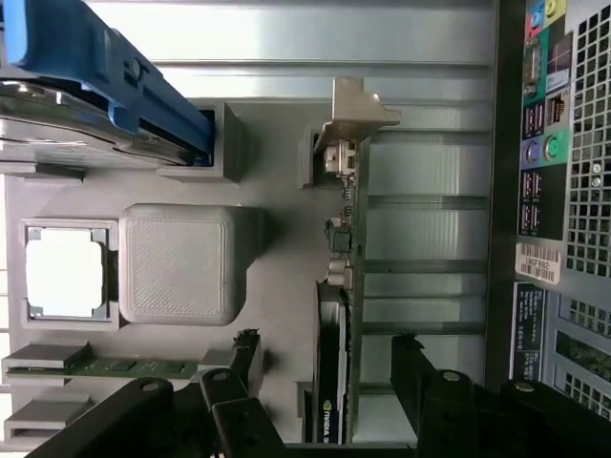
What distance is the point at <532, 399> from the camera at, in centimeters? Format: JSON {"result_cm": 9.1}
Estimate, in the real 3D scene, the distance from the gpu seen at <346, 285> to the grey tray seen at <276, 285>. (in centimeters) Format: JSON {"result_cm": 8.3}
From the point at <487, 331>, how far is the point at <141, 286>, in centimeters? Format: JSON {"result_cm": 20.2}
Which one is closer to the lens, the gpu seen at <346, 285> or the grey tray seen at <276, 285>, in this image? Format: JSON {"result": "gpu"}
